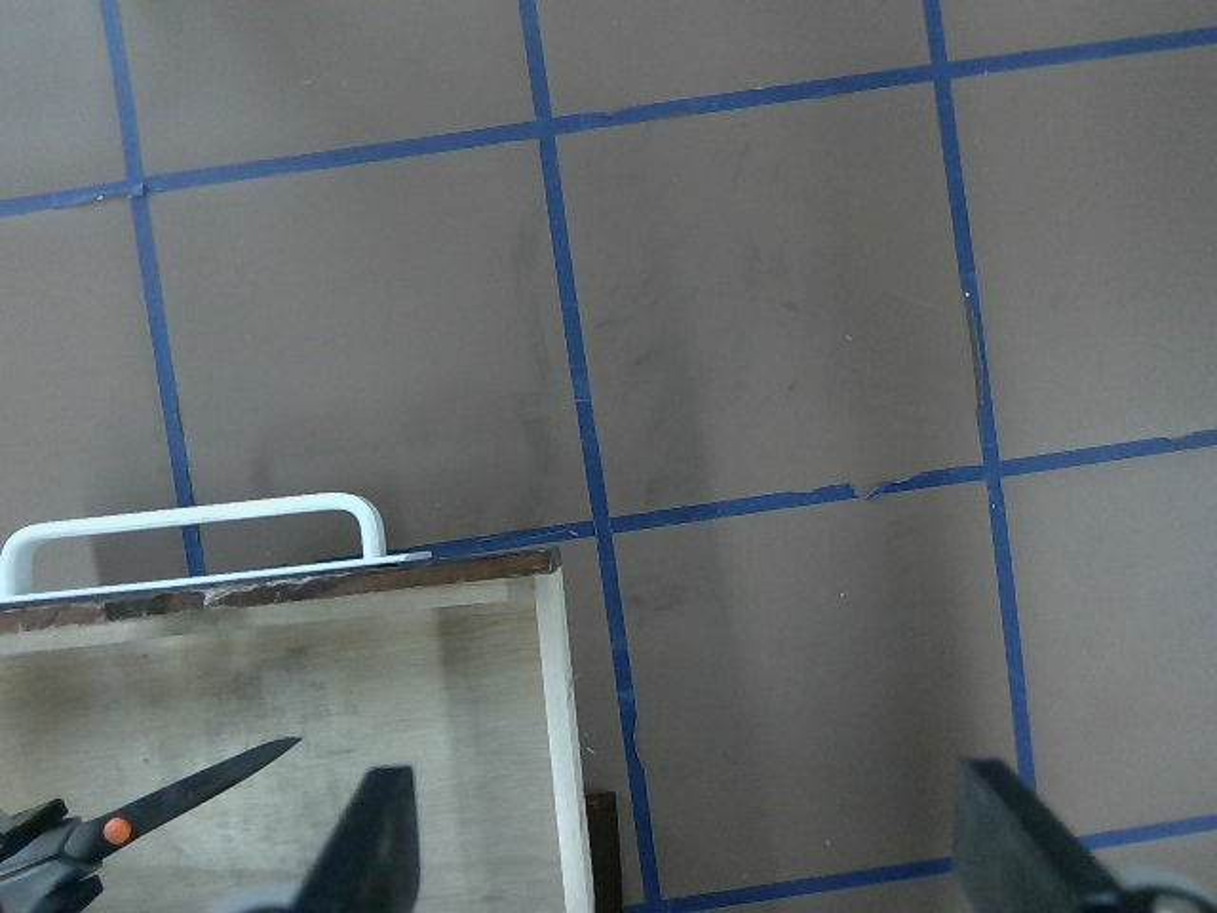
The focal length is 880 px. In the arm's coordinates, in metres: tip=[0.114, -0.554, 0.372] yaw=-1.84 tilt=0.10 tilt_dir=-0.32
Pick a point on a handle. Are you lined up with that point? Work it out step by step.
Handle: pixel (27, 541)
Going straight down, the gripper lands at: (632, 557)
Gap right in the picture: about -0.270 m
Gap up in the picture: about 0.028 m
Picture right, in the arm's axes = (cos(yaw), sin(yaw)) = (cos(-1.84), sin(-1.84)) = (-0.266, -0.964)
Picture up, in the arm's axes = (-sin(yaw), cos(yaw)) = (0.964, -0.266)
Move = gap right * picture right + gap up * picture up = -0.270 * (-0.266, -0.964) + 0.028 * (0.964, -0.266) = (0.099, 0.253) m
Target = tip + move = (0.114, -0.554) + (0.099, 0.253) = (0.213, -0.301) m
Distance to move = sqrt(0.099^2 + 0.253^2) = 0.272 m
Lined up (within 0.02 m)? 0.272 >= 0.02, so no
